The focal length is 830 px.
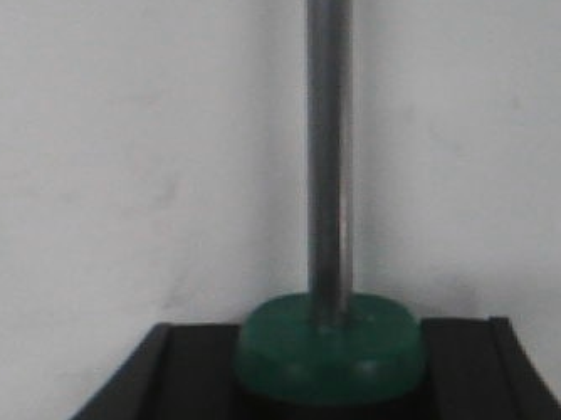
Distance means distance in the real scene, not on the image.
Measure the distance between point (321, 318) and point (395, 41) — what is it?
41 millimetres

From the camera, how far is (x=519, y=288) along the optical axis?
12.7 cm

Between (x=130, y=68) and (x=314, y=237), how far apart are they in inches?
1.43

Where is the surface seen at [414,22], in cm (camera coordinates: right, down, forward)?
(1.9, -2.7, 11.6)

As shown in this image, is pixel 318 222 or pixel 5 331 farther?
pixel 5 331

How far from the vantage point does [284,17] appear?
11.6 centimetres

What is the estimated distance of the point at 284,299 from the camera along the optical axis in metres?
0.120

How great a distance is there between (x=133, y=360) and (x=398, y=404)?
1.33 inches

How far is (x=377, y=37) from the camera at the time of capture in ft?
0.382

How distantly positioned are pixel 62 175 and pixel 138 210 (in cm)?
1.2

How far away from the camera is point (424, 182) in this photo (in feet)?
0.403

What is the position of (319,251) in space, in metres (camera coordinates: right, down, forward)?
(0.005, 0.006, 0.113)

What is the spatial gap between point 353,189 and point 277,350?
2.9cm

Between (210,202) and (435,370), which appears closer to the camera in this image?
(435,370)

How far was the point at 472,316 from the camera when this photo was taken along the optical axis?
12.8cm

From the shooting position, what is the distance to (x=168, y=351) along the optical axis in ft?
0.364

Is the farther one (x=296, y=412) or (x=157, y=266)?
(x=157, y=266)

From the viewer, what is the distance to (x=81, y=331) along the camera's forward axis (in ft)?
0.432

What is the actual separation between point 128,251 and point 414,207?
1.73 inches

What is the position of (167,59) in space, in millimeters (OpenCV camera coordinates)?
(-16, -22, 119)

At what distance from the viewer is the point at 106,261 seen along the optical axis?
0.128m
